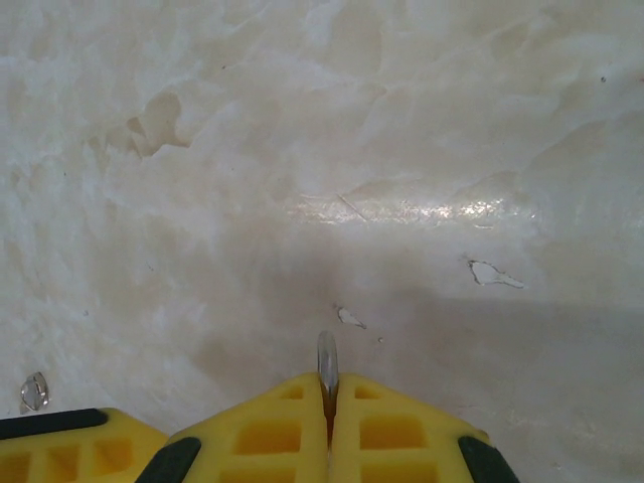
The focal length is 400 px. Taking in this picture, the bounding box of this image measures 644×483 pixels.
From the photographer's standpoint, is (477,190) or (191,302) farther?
(191,302)

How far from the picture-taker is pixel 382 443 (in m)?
0.073

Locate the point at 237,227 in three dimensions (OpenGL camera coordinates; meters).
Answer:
(-0.036, 0.008, -0.169)

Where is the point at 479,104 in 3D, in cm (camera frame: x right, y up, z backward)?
(4.7, 4.2, -11.6)

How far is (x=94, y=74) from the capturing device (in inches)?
8.18

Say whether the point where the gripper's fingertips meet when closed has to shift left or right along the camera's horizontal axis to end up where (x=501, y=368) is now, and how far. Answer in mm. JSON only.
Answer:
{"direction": "right", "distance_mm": 55}

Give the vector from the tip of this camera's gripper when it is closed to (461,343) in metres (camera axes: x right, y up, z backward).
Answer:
(0.044, 0.004, -0.034)

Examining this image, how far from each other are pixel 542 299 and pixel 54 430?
0.474ft

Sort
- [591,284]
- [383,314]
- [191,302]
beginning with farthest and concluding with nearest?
1. [191,302]
2. [383,314]
3. [591,284]

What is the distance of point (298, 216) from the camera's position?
0.153 metres

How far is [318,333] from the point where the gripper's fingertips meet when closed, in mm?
62

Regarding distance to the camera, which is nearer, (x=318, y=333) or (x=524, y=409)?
(x=524, y=409)

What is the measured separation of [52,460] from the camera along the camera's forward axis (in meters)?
0.105

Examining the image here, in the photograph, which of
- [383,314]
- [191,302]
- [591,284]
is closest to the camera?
[591,284]

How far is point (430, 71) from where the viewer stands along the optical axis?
0.122m

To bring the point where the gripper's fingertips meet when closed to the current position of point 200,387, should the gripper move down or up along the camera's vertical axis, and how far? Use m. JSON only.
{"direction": "down", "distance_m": 0.035}

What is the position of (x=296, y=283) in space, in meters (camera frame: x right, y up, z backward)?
(-0.010, -0.015, -0.157)

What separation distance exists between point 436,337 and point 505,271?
0.103 feet

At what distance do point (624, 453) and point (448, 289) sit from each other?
0.210 feet

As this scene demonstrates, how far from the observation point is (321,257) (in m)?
0.150

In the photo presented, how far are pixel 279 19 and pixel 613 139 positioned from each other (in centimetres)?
11.7

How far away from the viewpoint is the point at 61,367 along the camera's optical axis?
0.263 meters

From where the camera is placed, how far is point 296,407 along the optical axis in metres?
0.074

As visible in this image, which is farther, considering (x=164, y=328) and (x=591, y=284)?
(x=164, y=328)

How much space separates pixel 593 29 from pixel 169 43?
0.162 m

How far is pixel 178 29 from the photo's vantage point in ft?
0.569

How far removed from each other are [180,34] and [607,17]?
6.21 inches
